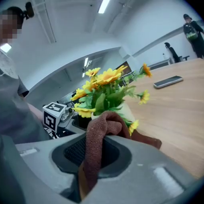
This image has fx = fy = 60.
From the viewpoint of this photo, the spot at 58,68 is 1.50 meters away.
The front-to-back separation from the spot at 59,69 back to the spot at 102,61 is 2.87 meters.
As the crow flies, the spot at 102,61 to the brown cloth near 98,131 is 5.47 meters.
